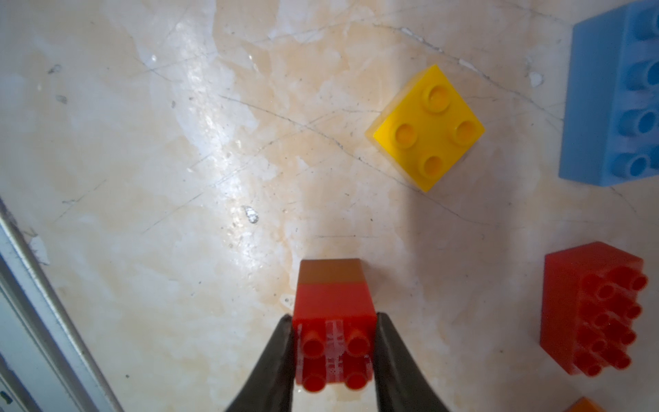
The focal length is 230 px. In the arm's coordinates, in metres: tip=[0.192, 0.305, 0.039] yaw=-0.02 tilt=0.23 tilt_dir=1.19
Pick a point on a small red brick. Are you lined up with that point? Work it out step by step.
Small red brick: at (334, 300)
Where the gripper would land: (333, 334)
Gap right in the image ≈ 0.000 m
Gap up in the image ≈ 0.017 m
Image right, in the arm's axes = (cos(yaw), sin(yaw)) = (cos(-0.02), sin(-0.02)) = (1.000, -0.020)
Image up, in the arm's axes = (-sin(yaw), cos(yaw)) = (0.020, 1.000)
Move = gap right × image right + gap up × image up = 0.000 × (1.000, -0.020) + 0.017 × (0.020, 1.000) = (0.000, 0.017) m
New position = tip + move = (0.192, 0.305) + (0.000, 0.017) = (0.192, 0.322) m
Distance to move = √(0.000² + 0.017²) = 0.017 m
Lined up (within 0.02 m)? 0.017 < 0.02, so yes
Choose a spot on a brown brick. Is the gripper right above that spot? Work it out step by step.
Brown brick: at (330, 269)
Where the gripper would land: (333, 334)
Gap right in the image ≈ 0.000 m
Gap up in the image ≈ 0.016 m
Image right, in the arm's axes = (cos(yaw), sin(yaw)) = (cos(-0.02), sin(-0.02)) = (1.000, -0.020)
Image up, in the arm's axes = (-sin(yaw), cos(yaw)) = (0.020, 1.000)
Move = gap right × image right + gap up × image up = 0.000 × (1.000, -0.020) + 0.016 × (0.020, 1.000) = (0.000, 0.016) m
New position = tip + move = (0.192, 0.305) + (0.000, 0.016) = (0.192, 0.321) m
Distance to move = √(0.000² + 0.016²) = 0.016 m
Lined up (within 0.02 m)? 0.016 < 0.02, so yes
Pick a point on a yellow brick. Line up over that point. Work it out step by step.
Yellow brick: at (430, 127)
Where the gripper would land: (333, 334)
Gap right in the image ≈ 0.037 m
Gap up in the image ≈ 0.077 m
Image right, in the arm's axes = (cos(yaw), sin(yaw)) = (cos(-0.02), sin(-0.02)) = (1.000, -0.020)
Image up, in the arm's axes = (-sin(yaw), cos(yaw)) = (0.020, 1.000)
Move = gap right × image right + gap up × image up = 0.037 × (1.000, -0.020) + 0.077 × (0.020, 1.000) = (0.039, 0.076) m
New position = tip + move = (0.192, 0.305) + (0.039, 0.076) = (0.231, 0.381) m
Distance to move = √(0.039² + 0.076²) = 0.085 m
Lined up before the move (within 0.02 m)? 0.085 ≥ 0.02, so no
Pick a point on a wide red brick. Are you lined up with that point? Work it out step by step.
Wide red brick: at (591, 311)
Where the gripper would land: (333, 334)
Gap right in the image ≈ 0.136 m
Gap up in the image ≈ -0.008 m (as if seen from straight overhead; perspective puts the point's pixel above the landing spot)
Image right, in the arm's axes = (cos(yaw), sin(yaw)) = (cos(-0.02), sin(-0.02)) = (1.000, -0.020)
Image up, in the arm's axes = (-sin(yaw), cos(yaw)) = (0.020, 1.000)
Move = gap right × image right + gap up × image up = 0.136 × (1.000, -0.020) + (-0.008) × (0.020, 1.000) = (0.136, -0.011) m
New position = tip + move = (0.192, 0.305) + (0.136, -0.011) = (0.328, 0.294) m
Distance to move = √(0.136² + (-0.011)²) = 0.136 m
Lined up (within 0.02 m)? 0.136 ≥ 0.02, so no
